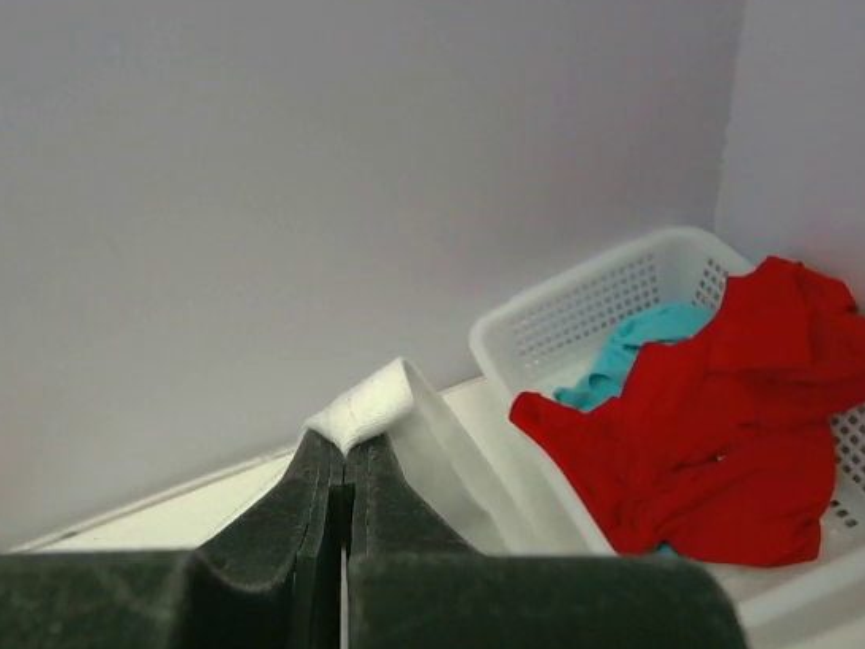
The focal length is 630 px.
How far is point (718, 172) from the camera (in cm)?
58.8
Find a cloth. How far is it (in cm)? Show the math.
Position in the image: (710, 459)
Edges: (679, 344), (800, 561)
Size in the image = √((800 − 679)² + (561 − 344)²) = 248 px
Actual size ≈ 20.4 cm
Distance from the camera = focal length × actual size / size in the image = 630 × 20.4 / 248 = 51.8 cm
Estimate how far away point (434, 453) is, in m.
0.147
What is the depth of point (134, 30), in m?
0.387
